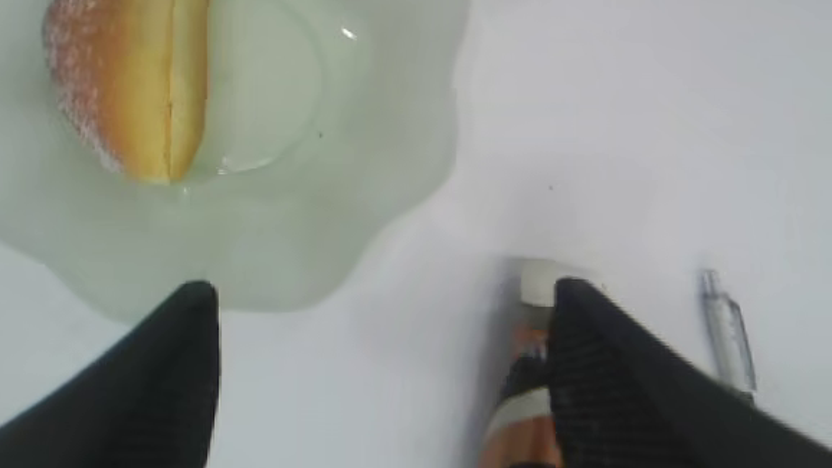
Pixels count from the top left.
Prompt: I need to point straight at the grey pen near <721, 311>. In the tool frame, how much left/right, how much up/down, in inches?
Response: Right: 6.3 inches, then down: 4.7 inches

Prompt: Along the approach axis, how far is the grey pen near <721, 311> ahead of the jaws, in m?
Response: ~0.182 metres

